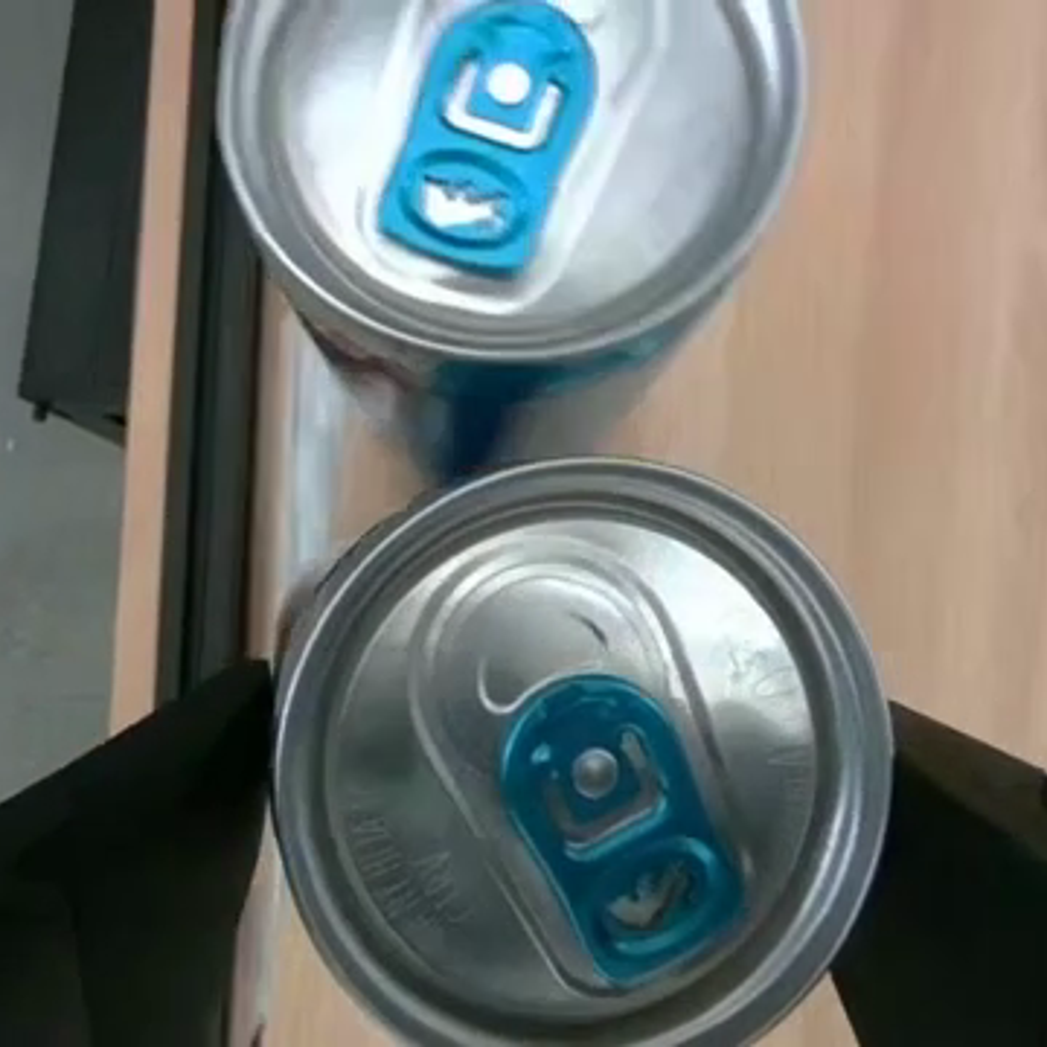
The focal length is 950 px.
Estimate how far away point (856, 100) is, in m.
0.218
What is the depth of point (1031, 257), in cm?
21.2
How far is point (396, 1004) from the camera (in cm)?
8.0
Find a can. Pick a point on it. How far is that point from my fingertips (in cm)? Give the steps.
Where the fingertips would meet: at (503, 699), depth ≈ 11.0 cm
Can: at (513, 158), depth ≈ 8.2 cm
Ahead = object depth − fingertip depth = 8.2 − 11.0 = -2.8 cm
Right of the fingertips ≈ -0.2 cm
Down from the fingertips ≈ -5.2 cm
Straight-line distance = √(ahead² + right² + down²) = √((-2.8)² + (-0.2)² + (-5.2)²) = 5.9 cm
